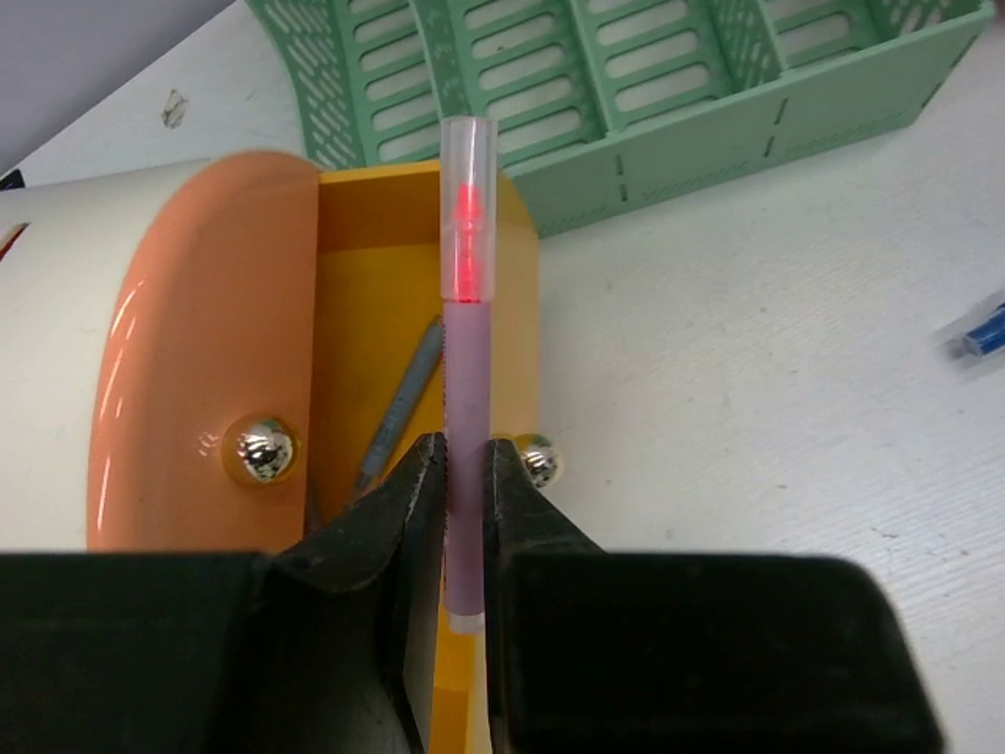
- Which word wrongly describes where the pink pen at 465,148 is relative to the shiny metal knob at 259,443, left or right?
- left
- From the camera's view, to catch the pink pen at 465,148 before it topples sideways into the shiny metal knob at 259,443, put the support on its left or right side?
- left
